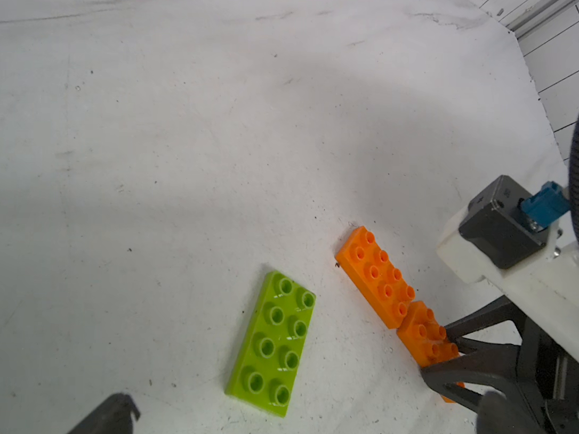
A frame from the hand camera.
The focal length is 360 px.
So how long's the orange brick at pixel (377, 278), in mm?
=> about 65 millimetres
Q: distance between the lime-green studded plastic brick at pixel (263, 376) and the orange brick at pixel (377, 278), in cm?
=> about 10.4 centimetres
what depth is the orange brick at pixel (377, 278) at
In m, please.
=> about 0.242 metres
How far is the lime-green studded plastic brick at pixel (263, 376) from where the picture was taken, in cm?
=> about 17.4 centimetres
